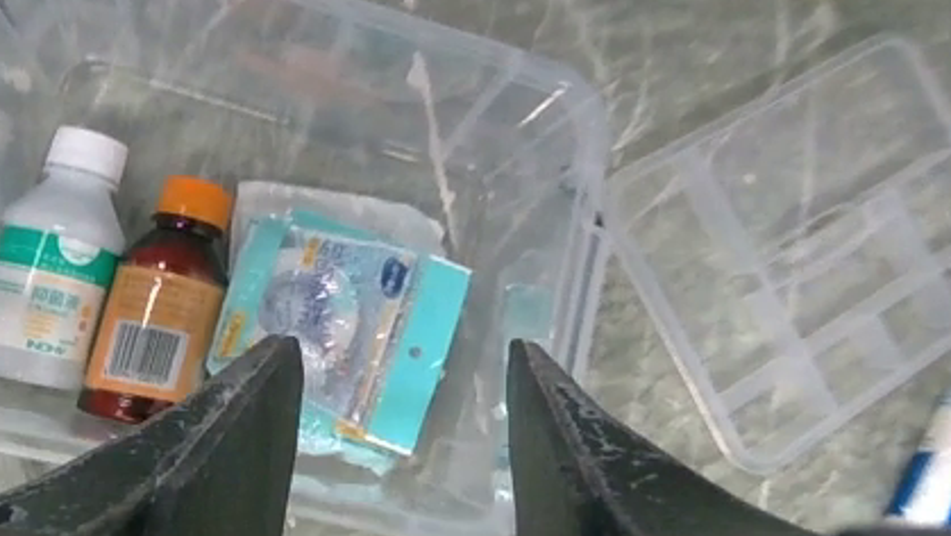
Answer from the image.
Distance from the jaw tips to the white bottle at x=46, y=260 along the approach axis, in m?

The along-axis distance from the fingertips to the white bottle at x=46, y=260 works out to 0.127 m.

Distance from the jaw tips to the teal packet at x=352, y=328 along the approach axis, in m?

The along-axis distance from the fingertips to the teal packet at x=352, y=328 works out to 0.126 m.

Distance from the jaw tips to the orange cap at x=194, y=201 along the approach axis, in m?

The along-axis distance from the fingertips to the orange cap at x=194, y=201 works out to 0.164 m.

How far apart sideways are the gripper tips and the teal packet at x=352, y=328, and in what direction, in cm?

Compared with the fingertips, the teal packet at x=352, y=328 sits off to the side by 3.7 cm to the left.

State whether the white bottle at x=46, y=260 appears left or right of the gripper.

In this image, the white bottle at x=46, y=260 sits on the gripper's left.

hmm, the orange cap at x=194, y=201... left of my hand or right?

The orange cap at x=194, y=201 is positioned to the gripper's left.

